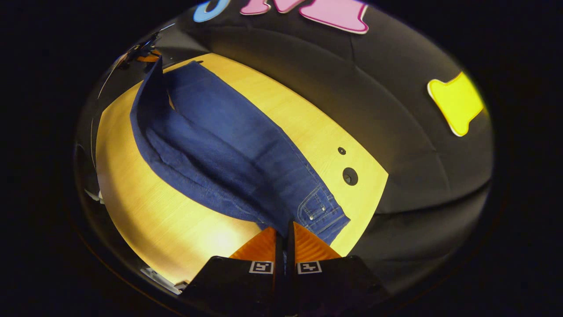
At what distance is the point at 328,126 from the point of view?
0.40 m

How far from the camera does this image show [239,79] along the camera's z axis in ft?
1.34

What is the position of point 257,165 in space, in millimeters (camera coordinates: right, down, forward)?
(-49, 7, 271)

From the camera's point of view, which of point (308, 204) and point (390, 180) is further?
point (390, 180)

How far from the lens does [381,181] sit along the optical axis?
368 mm

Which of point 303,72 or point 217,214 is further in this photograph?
point 303,72

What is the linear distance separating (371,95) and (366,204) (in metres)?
0.31

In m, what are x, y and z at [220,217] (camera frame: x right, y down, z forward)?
(-0.110, 0.112, 0.215)

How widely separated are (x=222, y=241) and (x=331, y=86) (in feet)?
1.48

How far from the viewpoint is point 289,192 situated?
26.5cm

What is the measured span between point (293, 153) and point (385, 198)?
464 mm

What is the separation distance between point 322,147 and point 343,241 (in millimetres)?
276

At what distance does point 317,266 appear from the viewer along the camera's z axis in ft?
0.18

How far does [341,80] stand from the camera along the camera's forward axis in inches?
10.00

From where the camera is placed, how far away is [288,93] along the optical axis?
1.378 ft

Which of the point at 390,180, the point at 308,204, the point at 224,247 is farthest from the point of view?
the point at 390,180

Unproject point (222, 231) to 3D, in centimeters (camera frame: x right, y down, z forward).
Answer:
(-10.6, 14.0, 20.5)

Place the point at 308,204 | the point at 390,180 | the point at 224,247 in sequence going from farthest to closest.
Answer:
the point at 390,180, the point at 308,204, the point at 224,247

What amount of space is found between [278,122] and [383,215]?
0.62 meters

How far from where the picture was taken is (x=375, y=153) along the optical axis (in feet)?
1.21

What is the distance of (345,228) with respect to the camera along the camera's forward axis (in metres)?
0.27

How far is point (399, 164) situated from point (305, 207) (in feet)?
1.07

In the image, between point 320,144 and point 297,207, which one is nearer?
point 297,207
